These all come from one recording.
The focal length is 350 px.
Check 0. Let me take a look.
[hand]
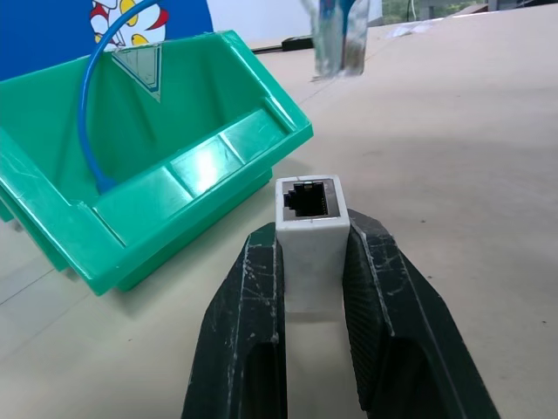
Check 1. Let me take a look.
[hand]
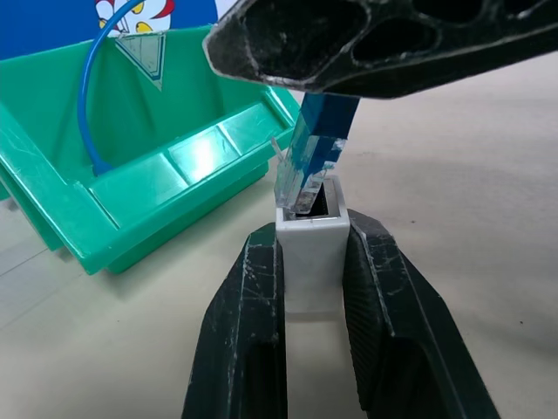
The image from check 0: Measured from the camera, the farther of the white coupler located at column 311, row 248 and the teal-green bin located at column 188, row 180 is the teal-green bin.
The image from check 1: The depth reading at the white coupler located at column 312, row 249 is 8.4 centimeters.
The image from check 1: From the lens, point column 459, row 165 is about 16.9 centimeters away.
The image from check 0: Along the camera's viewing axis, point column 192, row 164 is 14.6 centimeters out.
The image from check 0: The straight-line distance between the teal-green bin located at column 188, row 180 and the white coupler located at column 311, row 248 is 7.5 centimeters.
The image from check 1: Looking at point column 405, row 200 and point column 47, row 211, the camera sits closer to point column 47, row 211.
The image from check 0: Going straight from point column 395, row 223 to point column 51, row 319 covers 14.6 centimeters.
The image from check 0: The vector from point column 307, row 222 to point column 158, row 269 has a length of 9.4 centimeters.
